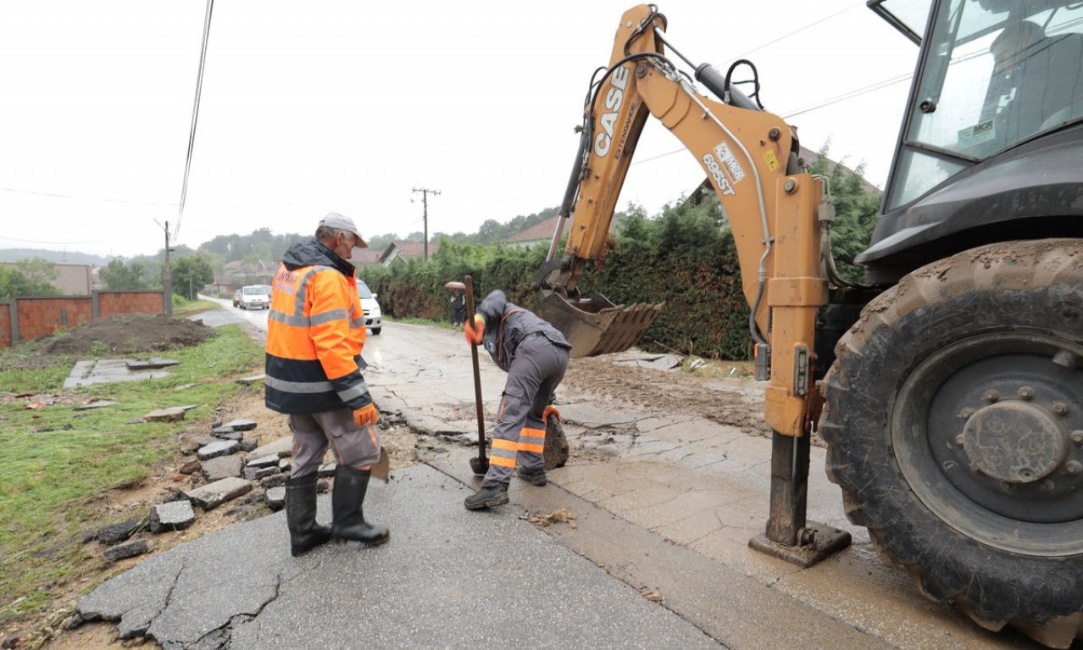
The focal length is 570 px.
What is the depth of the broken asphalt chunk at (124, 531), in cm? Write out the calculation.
Edge pixels: (96, 538), (146, 522)
True size ≈ 32.4 cm
Size in the image = √((146 − 96)² + (538 − 522)²) = 52 px
Depth = focal length × true size / size in the image = 570 × 32.4 / 52 = 355.2 cm
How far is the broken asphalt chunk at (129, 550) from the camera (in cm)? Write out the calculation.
Edge pixels: (102, 556), (149, 545)
True size ≈ 27.3 cm
Size in the image = √((149 − 102)² + (556 − 545)²) = 48 px
Depth = focal length × true size / size in the image = 570 × 27.3 / 48 = 324.2 cm
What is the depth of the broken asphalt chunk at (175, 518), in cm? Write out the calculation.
Edge pixels: (149, 523), (196, 516)
True size ≈ 30.6 cm
Size in the image = √((196 − 149)² + (523 − 516)²) = 48 px
Depth = focal length × true size / size in the image = 570 × 30.6 / 48 = 363.4 cm
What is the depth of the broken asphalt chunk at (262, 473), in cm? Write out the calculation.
Edge pixels: (244, 474), (280, 472)
True size ≈ 28.7 cm
Size in the image = √((280 − 244)² + (474 − 472)²) = 36 px
Depth = focal length × true size / size in the image = 570 × 28.7 / 36 = 454.4 cm
